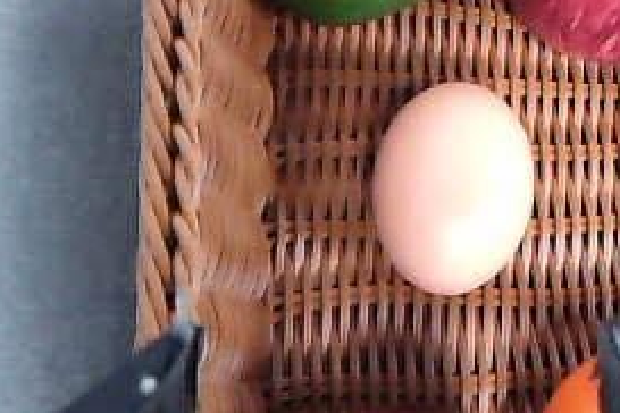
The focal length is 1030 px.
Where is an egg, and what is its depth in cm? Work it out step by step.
Position in the image: (453, 191)
Opposite edges: (454, 82), (454, 293)
Apparent span = 293 - 82 = 211 px
True span ≈ 5.8 cm
Depth = focal length * true span / apparent span = 1030 * 5.8 / 211 = 28.3 cm
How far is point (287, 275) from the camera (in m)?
0.286
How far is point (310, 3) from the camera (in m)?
0.285
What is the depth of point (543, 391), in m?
0.297
